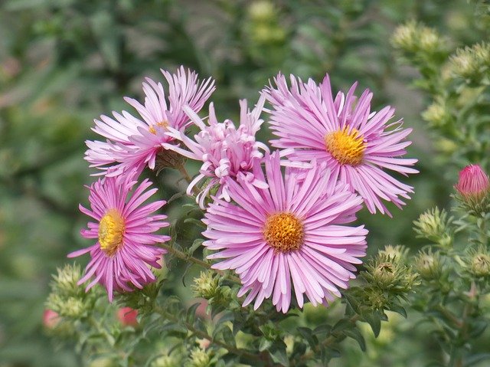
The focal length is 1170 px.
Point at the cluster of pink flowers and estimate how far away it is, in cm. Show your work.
Pixel: (247, 187)
Edge pixels: (82, 208), (416, 172)
Apparent size = √((416 − 82)² + (208 − 172)²) = 336 px
Actual size ≈ 8.1 cm
Distance from the camera = focal length × actual size / apparent size = 1170 × 8.1 / 336 = 28.2 cm
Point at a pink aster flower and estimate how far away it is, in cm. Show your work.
Pixel: (287, 234)
Edge pixels: (203, 221), (365, 245)
Apparent size = √((365 − 203)² + (245 − 221)²) = 164 px
Actual size ≈ 3.9 cm
Distance from the camera = focal length × actual size / apparent size = 1170 × 3.9 / 164 = 27.8 cm
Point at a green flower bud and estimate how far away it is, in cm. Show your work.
Pixel: (389, 274)
Edge pixels: (366, 265), (413, 283)
Apparent size = √((413 − 366)² + (283 − 265)²) = 50 px
Actual size ≈ 1.3 cm
Distance from the camera = focal length × actual size / apparent size = 1170 × 1.3 / 50 = 30.4 cm
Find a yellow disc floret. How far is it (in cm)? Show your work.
Pixel: (111, 231)
Edge pixels: (109, 255), (113, 209)
Apparent size = √((113 − 109)² + (255 − 209)²) = 46 px
Actual size ≈ 1.1 cm
Distance from the camera = focal length × actual size / apparent size = 1170 × 1.1 / 46 = 28.0 cm
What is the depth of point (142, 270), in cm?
28.2
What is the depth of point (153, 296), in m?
0.30
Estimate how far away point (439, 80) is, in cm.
40.1
